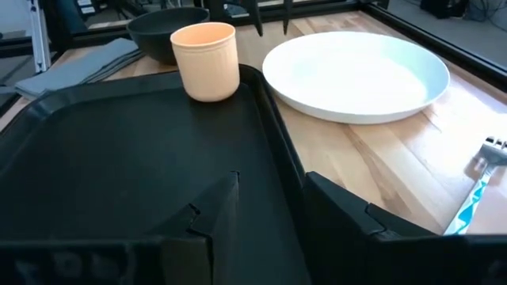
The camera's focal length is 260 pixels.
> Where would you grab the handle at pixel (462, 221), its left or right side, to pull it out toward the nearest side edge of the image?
Right
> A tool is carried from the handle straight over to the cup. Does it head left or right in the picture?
Left
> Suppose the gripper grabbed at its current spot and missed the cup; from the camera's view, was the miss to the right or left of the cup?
Right
